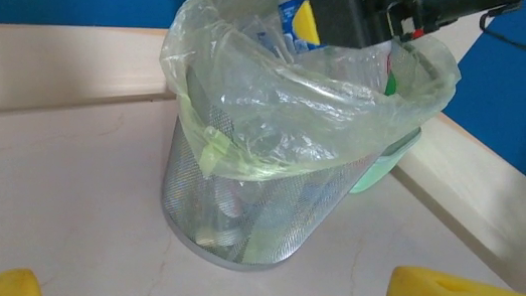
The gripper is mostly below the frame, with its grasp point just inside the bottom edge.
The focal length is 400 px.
right of the claw: the label located at (x=285, y=16)? Return JSON.

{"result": true}

How far does the hand have to reach forward to get level with the label located at (x=285, y=16) (centimetres)? Return JSON.

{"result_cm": 29.2}

Which vertical way does the arm shift, in its camera's picture, to aim straight at the label located at (x=285, y=16)? Return JSON.

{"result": "up"}

